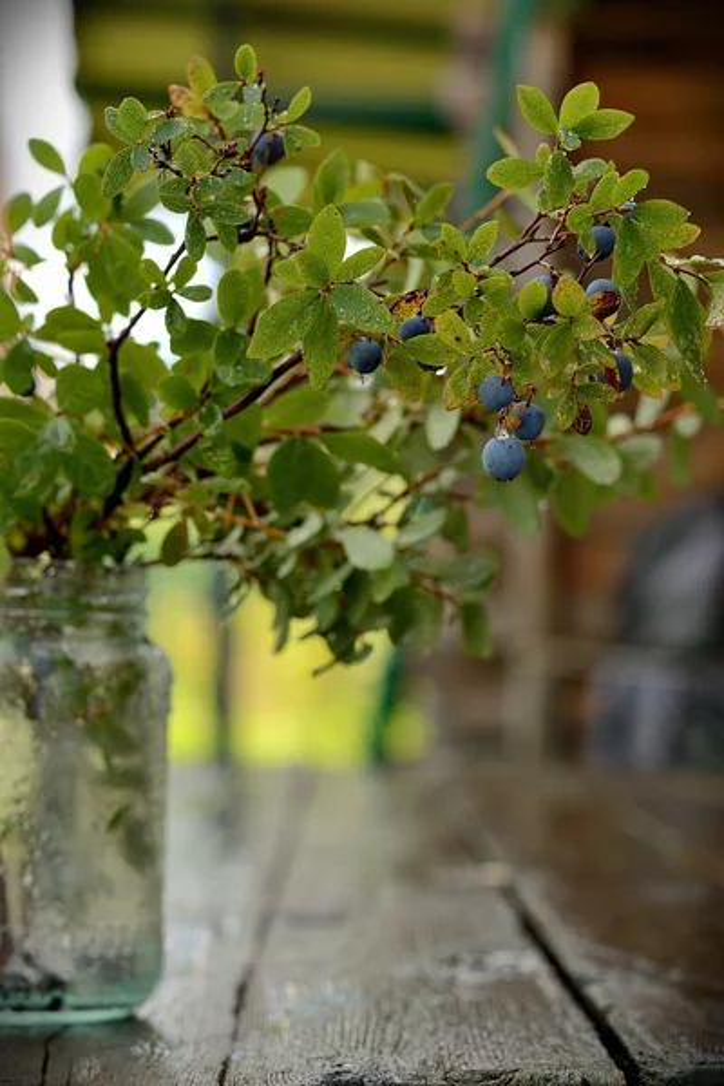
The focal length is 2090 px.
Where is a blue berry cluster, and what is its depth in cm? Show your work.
Position in the image: (511, 428)
Opposite edges: (505, 377), (509, 482)
Span in the image = sqrt((509 - 505)^2 + (482 - 377)^2) = 105 px
Real span ≈ 2.7 cm
Depth = focal length * real span / span in the image = 2090 * 2.7 / 105 = 53.7 cm
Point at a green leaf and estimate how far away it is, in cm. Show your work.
Position in the image: (688, 328)
Opposite edges: (679, 277), (699, 382)
Span in the image = sqrt((699 - 679)^2 + (382 - 277)^2) = 107 px
Real span ≈ 2.8 cm
Depth = focal length * real span / span in the image = 2090 * 2.8 / 107 = 54.7 cm
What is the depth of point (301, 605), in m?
0.655
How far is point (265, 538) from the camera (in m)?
0.653
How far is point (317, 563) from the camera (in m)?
0.655
